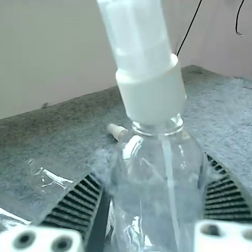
Quick check: how far is the point at (59, 200) from the point at (53, 35) (inches)? 15.8
Pick the nearer of the point at (140, 198) and the point at (51, 119). point at (140, 198)
The point at (77, 47): how much farther than the point at (59, 200) (inches)? 14.7
Find the distance between the point at (53, 35) and the camera. Report lengths in inches. 17.0
Straight-line distance, the point at (241, 141) to the point at (234, 113) (inches)? 4.1
Which is farther away in this picture, the point at (234, 113) or the point at (241, 141)? point at (234, 113)
Give me the direct distance from the point at (77, 47) to the point at (140, 198). Report lengths in inches. 16.5
